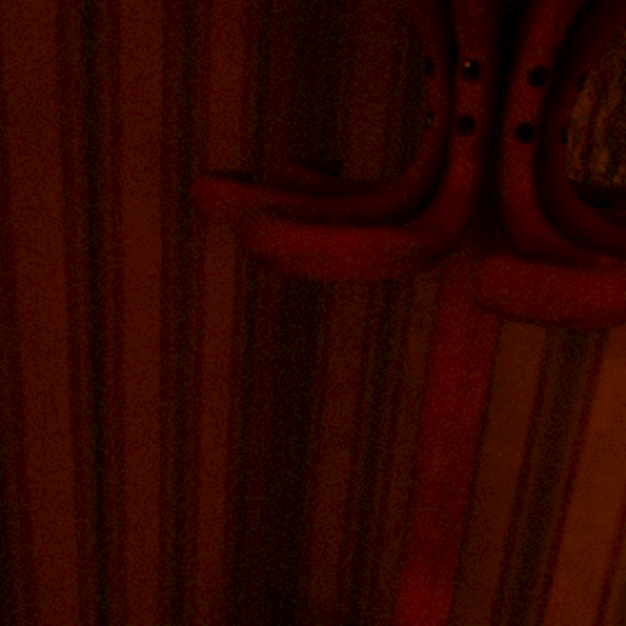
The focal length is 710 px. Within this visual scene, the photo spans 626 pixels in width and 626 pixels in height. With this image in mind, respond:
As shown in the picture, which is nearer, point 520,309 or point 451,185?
point 520,309

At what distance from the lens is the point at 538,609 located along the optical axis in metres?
1.15

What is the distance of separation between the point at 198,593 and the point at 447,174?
1.10m

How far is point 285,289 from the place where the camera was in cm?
134

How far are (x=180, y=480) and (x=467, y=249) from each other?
83 centimetres

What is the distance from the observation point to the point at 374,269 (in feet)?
1.42

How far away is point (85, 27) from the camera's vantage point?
0.89 m

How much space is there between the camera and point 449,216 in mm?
516

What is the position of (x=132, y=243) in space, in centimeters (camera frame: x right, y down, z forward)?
(-26, -10, 103)

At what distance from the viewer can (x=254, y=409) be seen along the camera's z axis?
1.36 m

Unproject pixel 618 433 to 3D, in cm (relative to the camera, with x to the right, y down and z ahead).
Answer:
(44, 18, 101)

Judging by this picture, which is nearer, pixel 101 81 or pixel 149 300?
pixel 101 81

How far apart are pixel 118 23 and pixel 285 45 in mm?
329

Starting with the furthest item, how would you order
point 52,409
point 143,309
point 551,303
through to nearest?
point 143,309 → point 52,409 → point 551,303

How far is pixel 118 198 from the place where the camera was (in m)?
0.99

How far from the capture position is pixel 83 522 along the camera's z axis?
1095 mm

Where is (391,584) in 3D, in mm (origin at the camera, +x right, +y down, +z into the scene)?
(151, 516, 1336)

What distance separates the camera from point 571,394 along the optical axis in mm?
1036

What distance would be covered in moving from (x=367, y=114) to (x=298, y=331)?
423 millimetres

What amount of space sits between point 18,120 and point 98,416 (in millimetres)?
433

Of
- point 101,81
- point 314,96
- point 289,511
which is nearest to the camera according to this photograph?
point 101,81

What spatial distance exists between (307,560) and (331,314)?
540 millimetres
